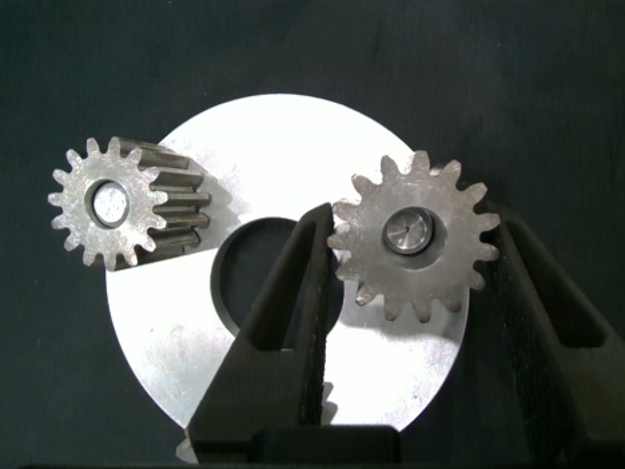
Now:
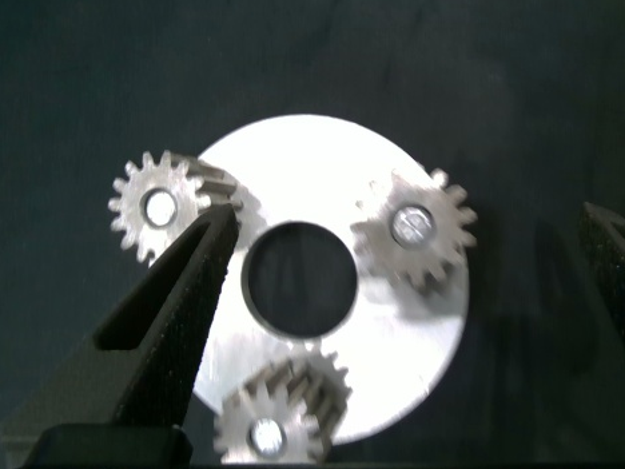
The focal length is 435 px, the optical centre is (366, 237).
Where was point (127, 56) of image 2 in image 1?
[75, 23]
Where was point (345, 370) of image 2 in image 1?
[329, 386]
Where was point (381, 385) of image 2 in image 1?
[371, 403]
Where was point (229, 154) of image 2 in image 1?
[197, 139]
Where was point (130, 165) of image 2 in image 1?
[71, 153]
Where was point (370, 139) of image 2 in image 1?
[359, 123]
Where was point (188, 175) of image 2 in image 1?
[141, 165]
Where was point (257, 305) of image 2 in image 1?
[230, 312]
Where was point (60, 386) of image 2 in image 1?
on the gripper
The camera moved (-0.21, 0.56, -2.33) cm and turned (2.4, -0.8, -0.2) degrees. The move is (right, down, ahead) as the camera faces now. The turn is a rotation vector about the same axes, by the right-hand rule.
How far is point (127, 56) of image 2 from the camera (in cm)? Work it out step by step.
In image 1: (75, 23)
Lens distortion: small
Without the rotation = (75, 23) rotated by (-2.4, 0.8, 0.2) degrees = (90, 46)
Parallax in x = 90 - 127 = -37 px
Pixels from centre = 90 - 366 = -276 px
Depth = (focal length * move right - pixels from centre * move ahead) / parallax = (435 * (-0.21) - (-276) * (-2.33)) / (-37) = (-91.35 - 643.08) / (-37) = -734.43 / (-37) = 19.8 cm
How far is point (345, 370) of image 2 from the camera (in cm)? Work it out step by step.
In image 1: (329, 386)
Lens distortion: small
Without the rotation = (329, 386) rotated by (-2.4, 0.8, 0.2) degrees = (334, 406)
Parallax in y = 406 - 370 = 36 px
Pixels from centre = 406 - 237 = 169 px
Depth = (focal length * move down - pixels from centre * move ahead) / parallax = (435 * 0.56 - 169 * (-2.33)) / 36 = (243.6 - (-393.77)) / 36 = 637.37 / 36 = 17.7 cm
